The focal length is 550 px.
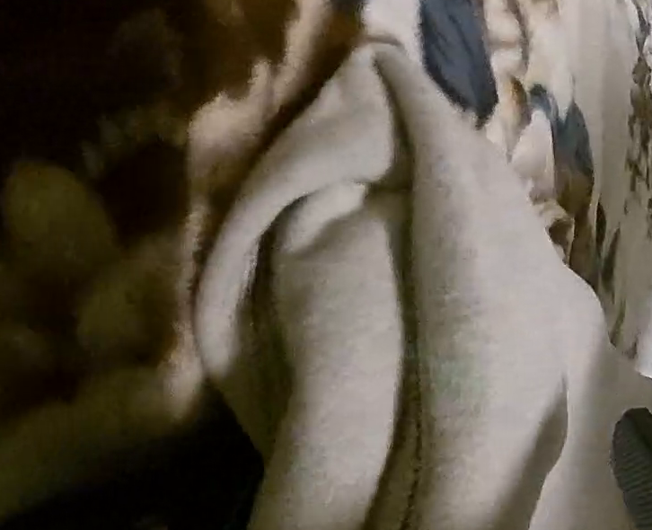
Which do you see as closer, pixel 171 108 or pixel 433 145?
pixel 171 108

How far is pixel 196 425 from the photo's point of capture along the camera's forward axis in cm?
9.4

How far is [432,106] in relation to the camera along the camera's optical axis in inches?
4.38

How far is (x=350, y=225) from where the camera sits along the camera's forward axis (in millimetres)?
102

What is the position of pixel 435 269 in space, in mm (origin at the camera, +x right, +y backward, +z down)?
(20, -101, 1)

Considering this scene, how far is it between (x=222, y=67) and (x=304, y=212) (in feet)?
0.098

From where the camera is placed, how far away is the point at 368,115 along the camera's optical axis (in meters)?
0.109

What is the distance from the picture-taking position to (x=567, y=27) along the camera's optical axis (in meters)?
0.203

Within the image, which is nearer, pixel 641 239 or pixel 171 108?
pixel 171 108

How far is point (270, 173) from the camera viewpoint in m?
0.097

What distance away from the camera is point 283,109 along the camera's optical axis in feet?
0.335

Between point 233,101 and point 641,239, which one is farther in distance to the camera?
point 641,239

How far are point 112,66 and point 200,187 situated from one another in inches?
1.01

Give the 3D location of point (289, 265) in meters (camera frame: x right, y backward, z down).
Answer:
(-0.006, -0.096, 0.000)

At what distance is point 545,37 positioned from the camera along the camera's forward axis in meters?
0.184

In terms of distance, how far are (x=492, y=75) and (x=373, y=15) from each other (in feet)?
0.194

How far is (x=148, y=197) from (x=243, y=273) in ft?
0.071
